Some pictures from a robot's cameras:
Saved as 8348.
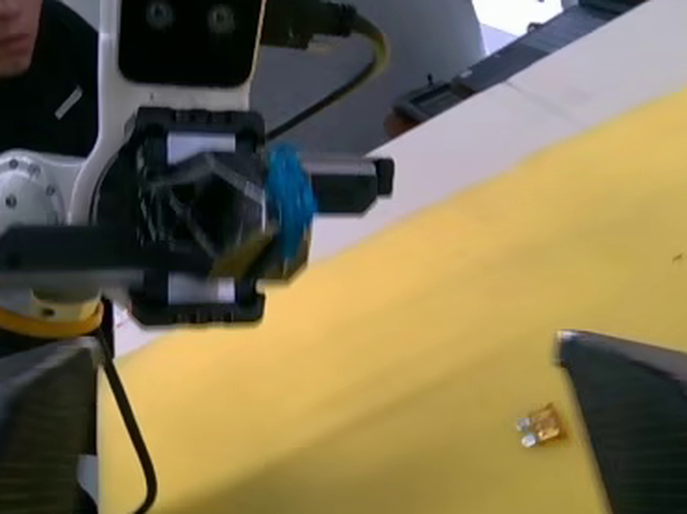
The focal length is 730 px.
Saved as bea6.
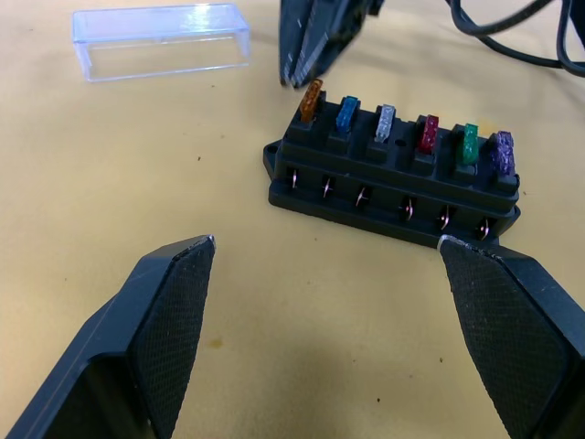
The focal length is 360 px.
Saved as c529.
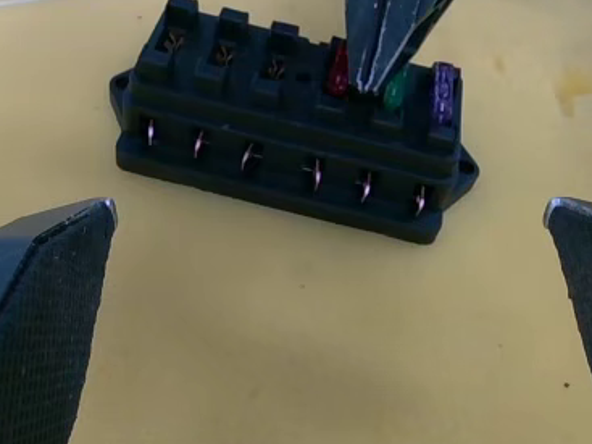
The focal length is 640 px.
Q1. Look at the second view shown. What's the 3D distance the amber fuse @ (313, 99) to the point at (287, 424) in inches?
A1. 4.8in

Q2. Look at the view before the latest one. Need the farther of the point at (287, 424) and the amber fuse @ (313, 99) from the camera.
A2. the amber fuse @ (313, 99)

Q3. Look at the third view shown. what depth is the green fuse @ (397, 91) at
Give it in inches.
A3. 6.7in

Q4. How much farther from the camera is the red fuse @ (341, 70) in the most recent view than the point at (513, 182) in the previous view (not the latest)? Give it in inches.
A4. 1.2in

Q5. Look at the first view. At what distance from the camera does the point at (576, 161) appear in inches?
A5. 20.1in

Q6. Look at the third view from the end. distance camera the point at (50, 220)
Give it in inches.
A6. 11.4in

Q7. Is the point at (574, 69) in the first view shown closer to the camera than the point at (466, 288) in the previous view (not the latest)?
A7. nope

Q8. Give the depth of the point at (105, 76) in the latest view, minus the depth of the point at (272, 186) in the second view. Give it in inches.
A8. 1.9in

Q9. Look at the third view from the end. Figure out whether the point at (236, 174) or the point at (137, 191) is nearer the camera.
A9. the point at (236, 174)

